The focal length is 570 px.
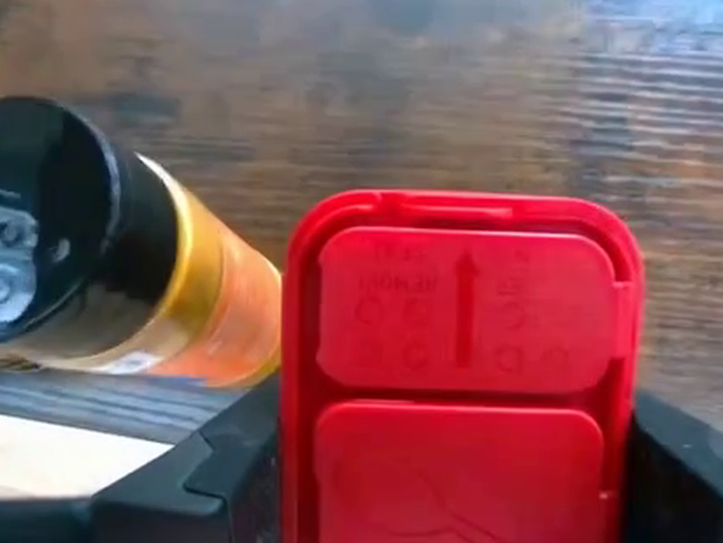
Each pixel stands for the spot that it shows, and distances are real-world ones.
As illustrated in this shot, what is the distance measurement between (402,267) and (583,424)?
3.0cm

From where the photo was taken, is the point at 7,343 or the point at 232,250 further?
the point at 232,250

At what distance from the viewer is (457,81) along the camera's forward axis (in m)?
0.214

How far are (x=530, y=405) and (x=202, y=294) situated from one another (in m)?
0.068

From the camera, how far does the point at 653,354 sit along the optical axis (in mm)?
180

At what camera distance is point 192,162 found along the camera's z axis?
0.223 m

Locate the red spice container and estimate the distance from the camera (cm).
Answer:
(458, 380), 7.1 cm

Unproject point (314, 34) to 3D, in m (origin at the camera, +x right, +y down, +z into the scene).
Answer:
(-0.018, -0.094, 0.228)

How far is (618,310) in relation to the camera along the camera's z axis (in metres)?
0.070

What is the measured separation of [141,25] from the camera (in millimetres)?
242

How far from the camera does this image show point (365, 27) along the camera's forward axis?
0.226 m

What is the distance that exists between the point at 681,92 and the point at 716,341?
90mm

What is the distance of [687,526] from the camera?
62 millimetres

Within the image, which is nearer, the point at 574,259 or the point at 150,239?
the point at 574,259

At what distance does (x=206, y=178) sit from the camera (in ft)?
0.722

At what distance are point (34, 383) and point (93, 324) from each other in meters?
0.145

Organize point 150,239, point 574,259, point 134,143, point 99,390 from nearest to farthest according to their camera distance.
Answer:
point 574,259 < point 150,239 < point 99,390 < point 134,143

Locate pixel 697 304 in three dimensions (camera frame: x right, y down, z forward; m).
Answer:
(0.110, 0.011, 0.181)
